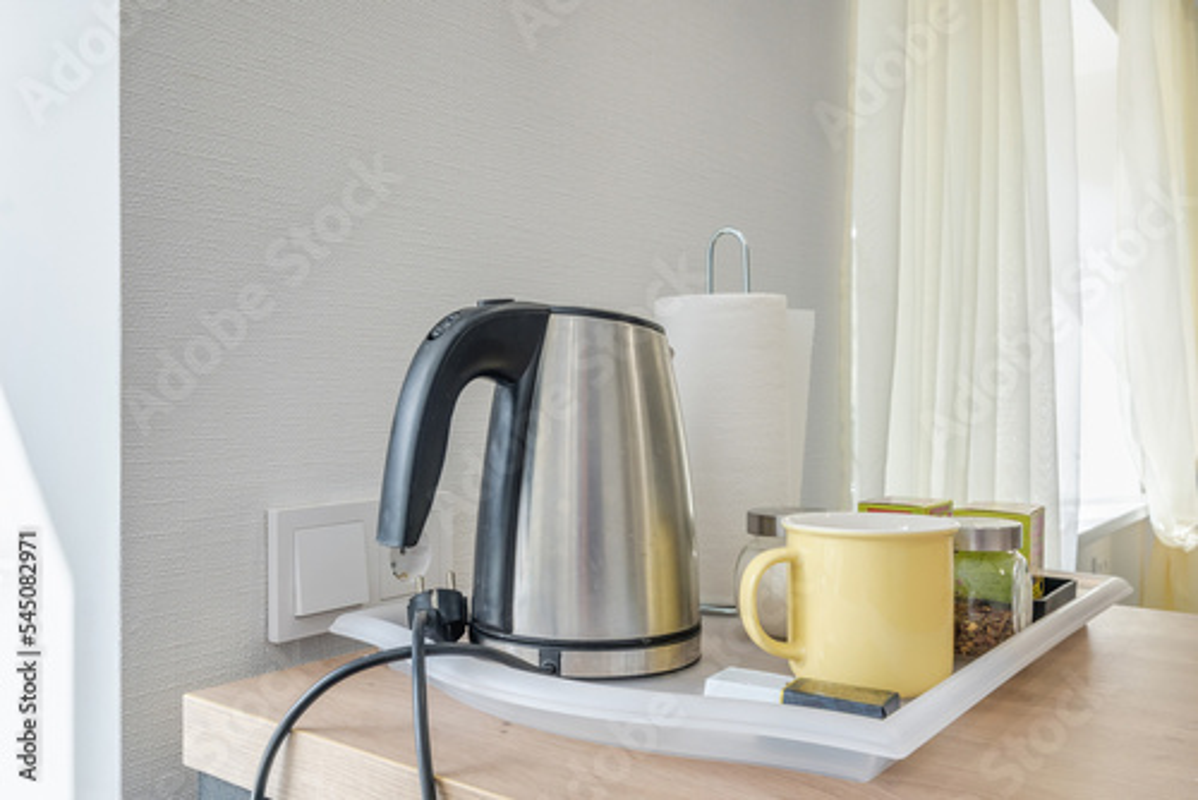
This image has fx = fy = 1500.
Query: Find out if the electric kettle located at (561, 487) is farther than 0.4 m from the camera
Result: Yep
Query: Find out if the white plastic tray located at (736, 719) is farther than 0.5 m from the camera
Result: Yep
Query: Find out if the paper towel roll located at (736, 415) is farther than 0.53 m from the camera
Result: Yep
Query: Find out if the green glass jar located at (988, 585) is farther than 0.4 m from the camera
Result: Yep
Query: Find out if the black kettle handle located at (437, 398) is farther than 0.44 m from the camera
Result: Yep
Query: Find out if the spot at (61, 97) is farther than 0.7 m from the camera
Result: Yep
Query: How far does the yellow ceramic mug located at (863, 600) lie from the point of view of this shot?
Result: ~0.836 m
